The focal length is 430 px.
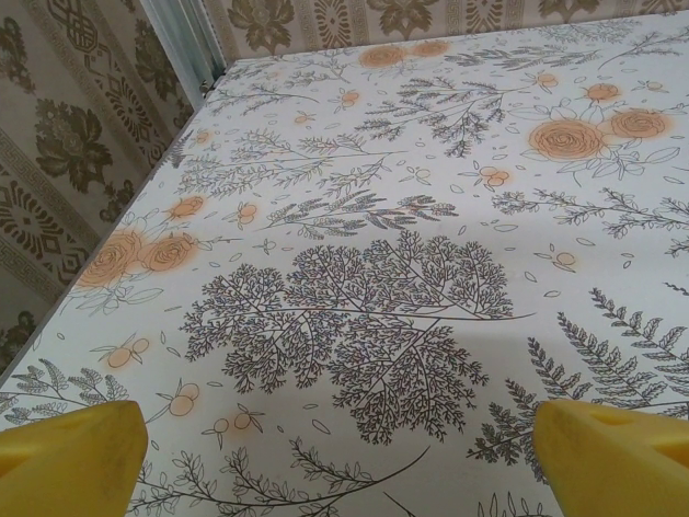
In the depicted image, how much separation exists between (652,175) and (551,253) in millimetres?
76

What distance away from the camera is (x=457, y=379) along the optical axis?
168mm

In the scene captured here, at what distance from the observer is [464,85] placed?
1.011ft

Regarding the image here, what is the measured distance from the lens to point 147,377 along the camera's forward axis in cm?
19.7

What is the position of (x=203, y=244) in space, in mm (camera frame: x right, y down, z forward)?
(-83, -8, 251)

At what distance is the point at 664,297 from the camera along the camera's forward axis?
0.567 feet

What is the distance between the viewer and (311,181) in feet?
0.885

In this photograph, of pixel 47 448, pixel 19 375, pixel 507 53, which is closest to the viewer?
pixel 47 448

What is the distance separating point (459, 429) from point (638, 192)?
6.04 inches

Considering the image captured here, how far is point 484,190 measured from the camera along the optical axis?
0.767 feet

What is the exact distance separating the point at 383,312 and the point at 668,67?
0.843ft

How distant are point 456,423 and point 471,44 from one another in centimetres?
31.1

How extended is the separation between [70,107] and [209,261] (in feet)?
0.634

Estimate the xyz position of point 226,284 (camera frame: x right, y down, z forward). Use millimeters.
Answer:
(-63, 14, 226)

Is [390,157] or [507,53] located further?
[507,53]

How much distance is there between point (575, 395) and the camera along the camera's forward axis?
155mm

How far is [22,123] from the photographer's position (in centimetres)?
28.6

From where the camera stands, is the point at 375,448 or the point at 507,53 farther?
the point at 507,53

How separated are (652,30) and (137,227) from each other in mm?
388

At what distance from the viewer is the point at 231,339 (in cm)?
20.2

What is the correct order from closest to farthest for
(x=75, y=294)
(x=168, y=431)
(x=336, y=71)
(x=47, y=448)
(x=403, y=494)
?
(x=47, y=448), (x=403, y=494), (x=168, y=431), (x=75, y=294), (x=336, y=71)

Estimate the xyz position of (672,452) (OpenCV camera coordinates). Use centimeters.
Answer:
(5.1, 3.0, 6.6)
